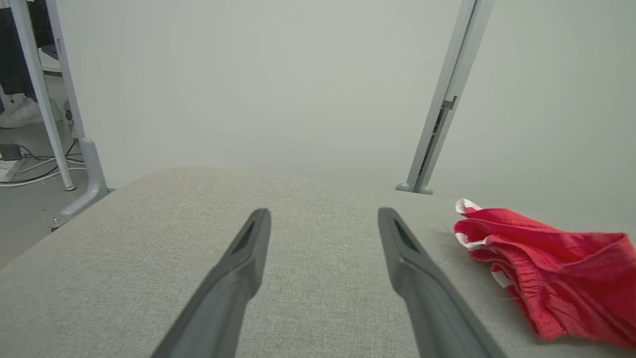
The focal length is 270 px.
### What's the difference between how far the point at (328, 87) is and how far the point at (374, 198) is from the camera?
Roughly 30.1 centimetres.

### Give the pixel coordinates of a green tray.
I can't find the green tray in this picture.

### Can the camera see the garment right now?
Yes.

